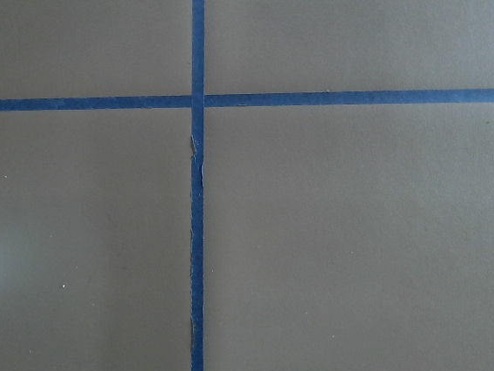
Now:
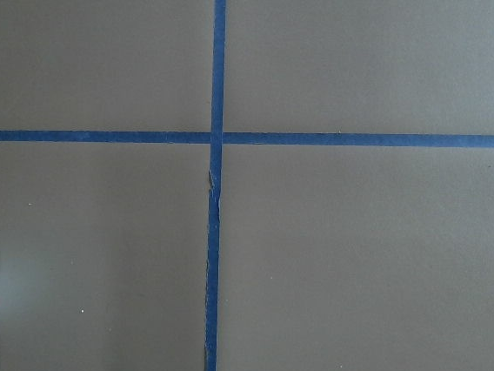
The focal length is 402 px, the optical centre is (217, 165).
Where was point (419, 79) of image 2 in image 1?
[412, 31]
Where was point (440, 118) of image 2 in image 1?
[434, 72]
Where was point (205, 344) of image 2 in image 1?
[192, 317]
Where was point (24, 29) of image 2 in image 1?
out of view
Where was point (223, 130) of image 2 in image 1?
[205, 92]
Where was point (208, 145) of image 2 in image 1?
[189, 109]
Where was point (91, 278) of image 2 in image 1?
[72, 251]
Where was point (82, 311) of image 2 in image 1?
[63, 286]
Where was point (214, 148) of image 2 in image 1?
[195, 112]
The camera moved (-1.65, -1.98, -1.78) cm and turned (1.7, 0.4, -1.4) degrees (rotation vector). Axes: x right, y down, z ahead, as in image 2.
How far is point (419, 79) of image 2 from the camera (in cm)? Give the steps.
In image 1: (412, 31)
Lens distortion: small
With the camera's turn undone = (412, 31) rotated by (-1.7, -0.4, 1.4) degrees = (410, 49)
Parallax in y = 49 - 79 = -30 px
Pixels from centre = 49 - 165 = -116 px
Depth = (focal length * move down - pixels from centre * move ahead) / parallax = (402 * (-1.98) - (-116) * (-1.78)) / (-30) = (-795.96 - 206.48) / (-30) = -1002.44 / (-30) = 33.4 cm
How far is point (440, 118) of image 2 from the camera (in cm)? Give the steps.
In image 1: (434, 72)
Lens distortion: small
With the camera's turn undone = (434, 72) rotated by (-1.7, -0.4, 1.4) degrees = (431, 90)
Parallax in y = 90 - 118 = -28 px
Pixels from centre = 90 - 165 = -75 px
Depth = (focal length * move down - pixels from centre * move ahead) / parallax = (402 * (-1.98) - (-75) * (-1.78)) / (-28) = (-795.96 - 133.5) / (-28) = -929.46 / (-28) = 33.2 cm
